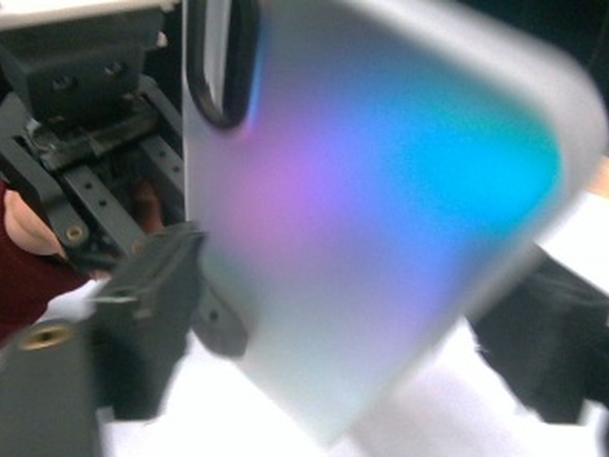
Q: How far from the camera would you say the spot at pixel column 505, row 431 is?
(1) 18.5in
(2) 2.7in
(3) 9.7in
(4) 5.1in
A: (3) 9.7in
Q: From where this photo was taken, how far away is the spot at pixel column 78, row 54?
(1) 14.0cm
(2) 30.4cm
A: (1) 14.0cm
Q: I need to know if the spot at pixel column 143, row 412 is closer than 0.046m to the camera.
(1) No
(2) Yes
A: (1) No
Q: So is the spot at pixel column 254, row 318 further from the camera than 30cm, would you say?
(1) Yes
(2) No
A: (2) No
